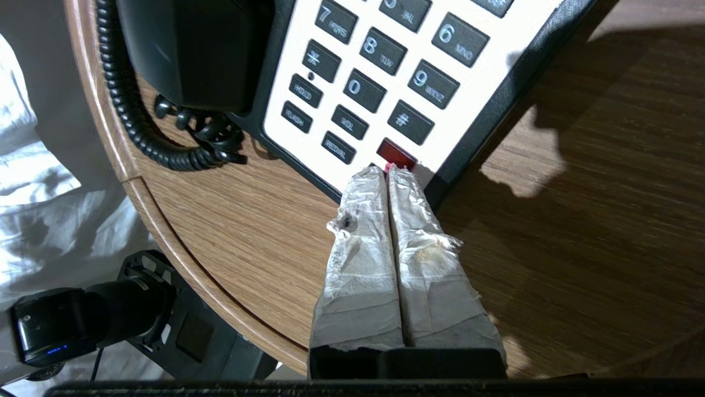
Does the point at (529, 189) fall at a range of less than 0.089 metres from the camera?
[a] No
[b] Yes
a
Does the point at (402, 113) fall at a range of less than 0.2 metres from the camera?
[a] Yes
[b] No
a
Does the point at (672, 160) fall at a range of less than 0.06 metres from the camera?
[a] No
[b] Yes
a
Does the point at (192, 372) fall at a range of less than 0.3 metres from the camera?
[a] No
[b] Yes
a
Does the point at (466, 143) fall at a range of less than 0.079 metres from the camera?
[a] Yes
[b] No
b
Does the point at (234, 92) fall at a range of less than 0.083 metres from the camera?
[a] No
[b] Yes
a
